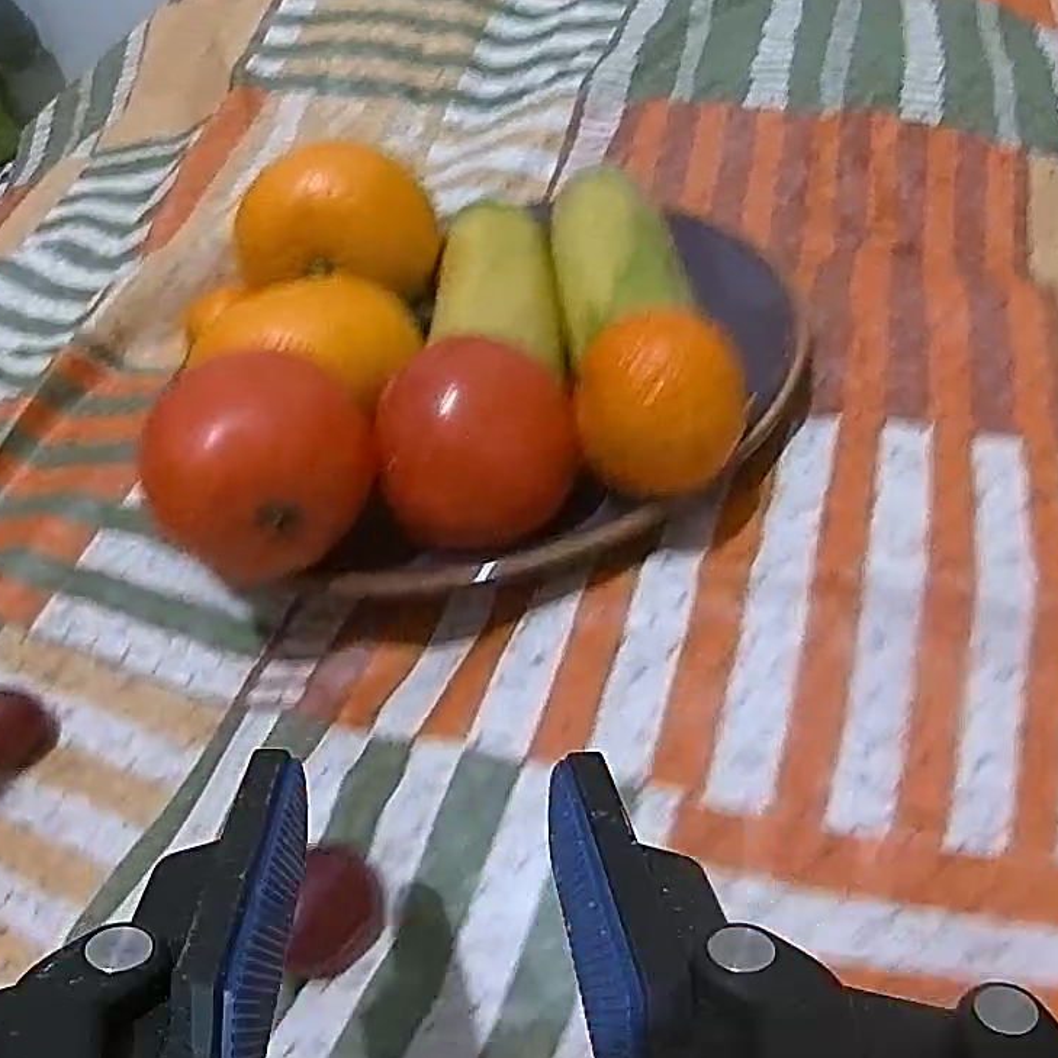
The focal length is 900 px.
**With columns numbered from the left edge, is the column shift that would bring the large orange at (337, 202) to the centre negative or positive?
Options: positive | negative**
positive

**In normalised coordinates running from -1 at the left edge to +1 at the right edge, is the dark plate at (739, 286)'s horizontal coordinate negative or positive?
Options: negative | positive**
positive

**If you slide a card upward over the picture from the bottom, which of the large orange at (337, 202) or the small red fruit at (473, 424) disappears later?
Options: the large orange | the small red fruit**
the large orange

